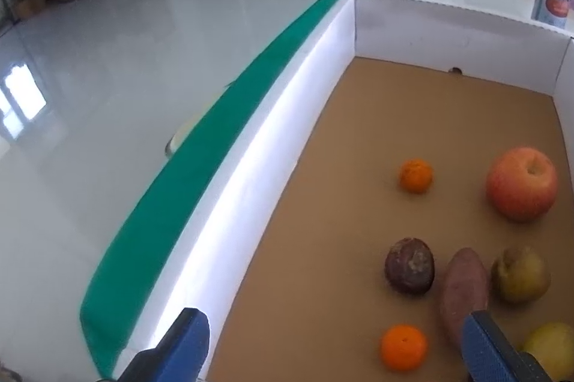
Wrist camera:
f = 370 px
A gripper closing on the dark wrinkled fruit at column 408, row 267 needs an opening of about 4 cm.
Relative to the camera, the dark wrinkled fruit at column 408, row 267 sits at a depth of 26 cm.
